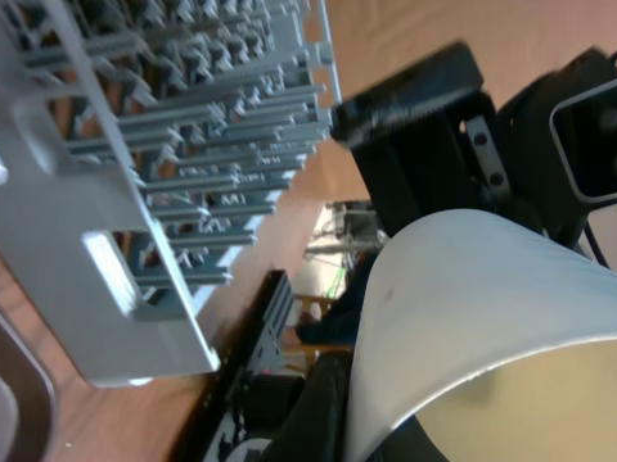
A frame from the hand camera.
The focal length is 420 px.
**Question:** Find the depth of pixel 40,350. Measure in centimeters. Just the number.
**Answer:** 27.4

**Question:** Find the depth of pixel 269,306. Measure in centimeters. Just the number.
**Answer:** 56.7

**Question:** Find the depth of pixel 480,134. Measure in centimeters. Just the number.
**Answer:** 18.2

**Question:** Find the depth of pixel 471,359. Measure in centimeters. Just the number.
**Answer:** 6.4

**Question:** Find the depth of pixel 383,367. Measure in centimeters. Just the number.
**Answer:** 7.6

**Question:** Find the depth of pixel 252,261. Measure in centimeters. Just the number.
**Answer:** 56.9

